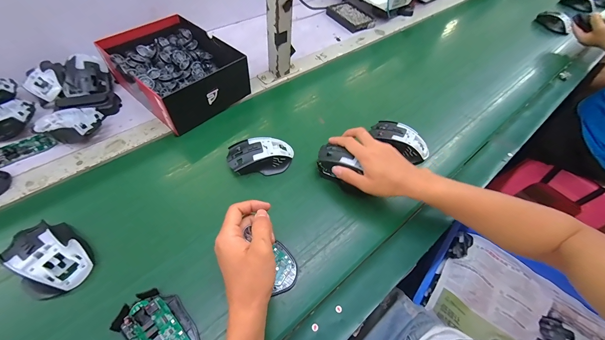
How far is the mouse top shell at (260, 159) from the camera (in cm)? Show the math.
Opposite edges: (226, 156), (293, 156)
Actual span ~ 11.9 cm
Apparent span = 293 - 226 = 67 px
Focal length ~ 260 px
Distance from the camera = focal length * actual span / apparent span = 260 * 11.9 / 67 = 46.2 cm
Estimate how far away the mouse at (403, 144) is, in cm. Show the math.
Opposite edges: (377, 122), (428, 157)
Actual span ~ 11.9 cm
Apparent span = sqrt((428 - 377)**2 + (157 - 122)**2) = 62 px
Distance from the camera = focal length * actual span / apparent span = 260 * 11.9 / 62 = 49.9 cm
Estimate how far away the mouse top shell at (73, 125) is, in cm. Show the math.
Opposite edges: (32, 128), (105, 117)
Actual span ~ 13.4 cm
Apparent span = sqrt((105 - 32)**2 + (128 - 117)**2) = 74 px
Distance from the camera = focal length * actual span / apparent span = 260 * 13.4 / 74 = 47.1 cm
